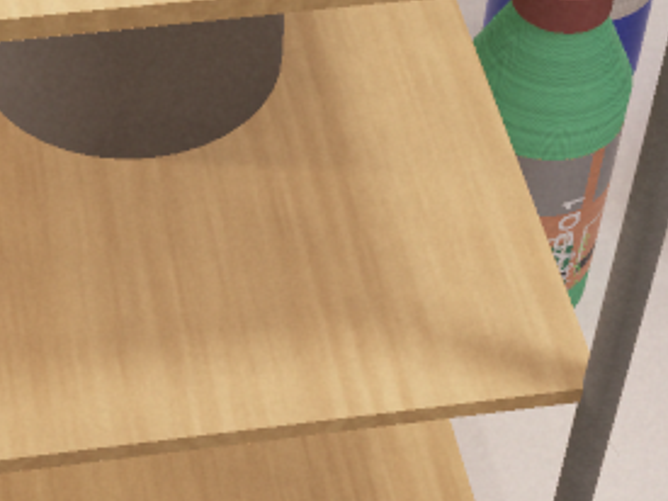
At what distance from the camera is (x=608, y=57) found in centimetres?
59.7

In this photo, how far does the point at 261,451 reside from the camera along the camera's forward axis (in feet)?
2.035

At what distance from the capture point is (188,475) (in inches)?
24.10

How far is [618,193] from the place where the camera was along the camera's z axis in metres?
0.713

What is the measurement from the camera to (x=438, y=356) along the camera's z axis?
0.478m

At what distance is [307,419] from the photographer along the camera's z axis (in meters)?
0.463

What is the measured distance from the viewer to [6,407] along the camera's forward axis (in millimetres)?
460

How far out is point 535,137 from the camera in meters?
0.601

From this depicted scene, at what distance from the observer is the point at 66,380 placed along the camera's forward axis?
466 mm
